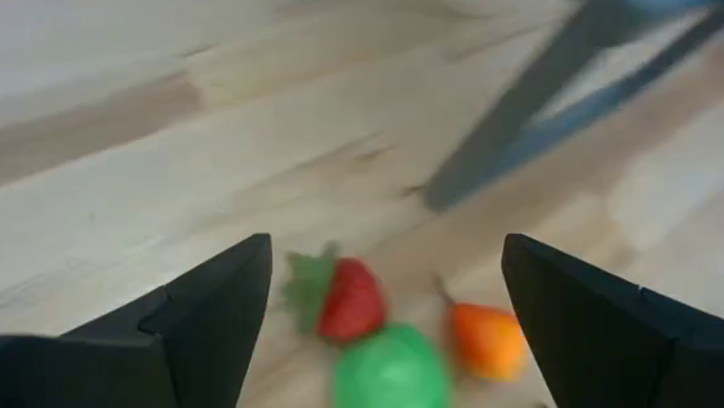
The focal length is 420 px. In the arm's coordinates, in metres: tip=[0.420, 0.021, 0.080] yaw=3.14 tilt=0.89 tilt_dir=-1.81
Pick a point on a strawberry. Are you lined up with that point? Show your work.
Strawberry: at (354, 301)
Spot straight below the gripper: (343, 302)
Offset right in the image ≈ 0.004 m
Offset up in the image ≈ 0.001 m
Image right, in the arm's axes = (cos(yaw), sin(yaw)) = (cos(3.14), sin(3.14)) = (-1.000, 0.002)
Image up, in the arm's axes = (-sin(yaw), cos(yaw)) = (-0.002, -1.000)
Move = offset right · image right + offset up · image up = 0.004 · (-1.000, 0.002) + 0.001 · (-0.002, -1.000) = (-0.004, -0.001) m
Target = tip + move = (0.420, 0.021) + (-0.004, -0.001) = (0.416, 0.020) m
Distance to move = √((-0.004)² + (-0.001)²) = 0.004 m
Lined up (within 0.02 m)? 0.004 < 0.02, so yes
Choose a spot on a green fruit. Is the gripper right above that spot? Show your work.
Green fruit: at (391, 369)
Spot straight below the gripper: (343, 302)
Offset right in the image ≈ 0.020 m
Offset up in the image ≈ -0.023 m
Image right, in the arm's axes = (cos(yaw), sin(yaw)) = (cos(3.14), sin(3.14)) = (-1.000, 0.002)
Image up, in the arm's axes = (-sin(yaw), cos(yaw)) = (-0.002, -1.000)
Move = offset right · image right + offset up · image up = 0.020 · (-1.000, 0.002) + (-0.023) · (-0.002, -1.000) = (-0.020, 0.023) m
Target = tip + move = (0.420, 0.021) + (-0.020, 0.023) = (0.400, 0.044) m
Distance to move = √((-0.020)² + 0.023²) = 0.030 m
Lined up (within 0.02 m)? 0.030 ≥ 0.02, so no
